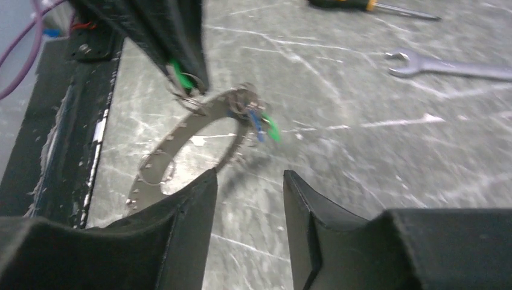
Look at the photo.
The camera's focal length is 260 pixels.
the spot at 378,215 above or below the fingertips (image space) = below
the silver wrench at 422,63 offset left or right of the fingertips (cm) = right by 21.7
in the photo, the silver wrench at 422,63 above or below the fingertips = above
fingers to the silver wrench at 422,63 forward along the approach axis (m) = 0.220
